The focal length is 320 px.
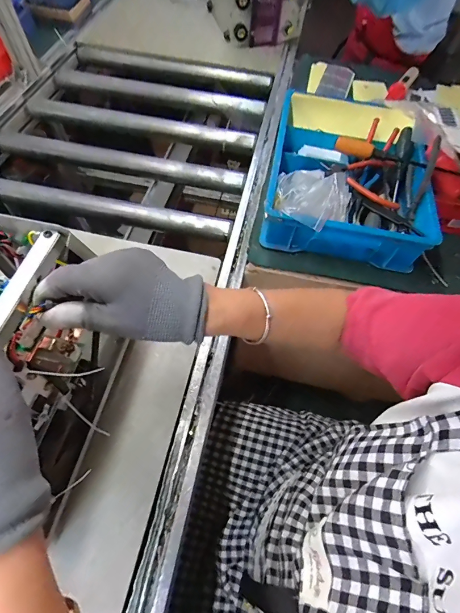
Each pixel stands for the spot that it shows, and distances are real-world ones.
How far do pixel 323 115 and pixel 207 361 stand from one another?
604mm

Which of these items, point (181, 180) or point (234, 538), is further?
point (181, 180)

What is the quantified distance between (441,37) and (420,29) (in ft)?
0.26

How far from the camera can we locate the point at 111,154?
74.6 cm

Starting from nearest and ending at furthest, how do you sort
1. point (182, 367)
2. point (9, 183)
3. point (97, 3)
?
point (182, 367)
point (9, 183)
point (97, 3)

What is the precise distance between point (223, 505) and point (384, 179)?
2.259 feet

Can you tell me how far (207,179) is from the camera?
2.372 ft

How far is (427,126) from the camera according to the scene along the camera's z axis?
1.952ft

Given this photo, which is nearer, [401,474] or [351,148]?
[401,474]

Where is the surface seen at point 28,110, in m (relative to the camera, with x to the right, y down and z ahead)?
(-0.527, -0.510, 0.839)

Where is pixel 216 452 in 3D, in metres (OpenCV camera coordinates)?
(-0.023, 0.252, 0.554)

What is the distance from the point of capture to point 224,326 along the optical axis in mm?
309

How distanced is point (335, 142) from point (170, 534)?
70.1cm

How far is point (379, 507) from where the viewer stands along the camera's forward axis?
9.66 inches

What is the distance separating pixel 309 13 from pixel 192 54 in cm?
79.5

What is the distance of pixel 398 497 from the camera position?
9.30 inches

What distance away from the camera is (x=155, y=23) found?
1156 mm

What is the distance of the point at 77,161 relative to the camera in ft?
2.53

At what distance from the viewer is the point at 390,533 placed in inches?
9.22

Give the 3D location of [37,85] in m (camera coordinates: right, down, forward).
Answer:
(-0.509, -0.585, 0.850)

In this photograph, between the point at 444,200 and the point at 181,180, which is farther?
the point at 181,180

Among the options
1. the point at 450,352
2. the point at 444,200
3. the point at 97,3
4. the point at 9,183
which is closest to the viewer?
the point at 450,352

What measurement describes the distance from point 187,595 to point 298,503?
29.6 centimetres
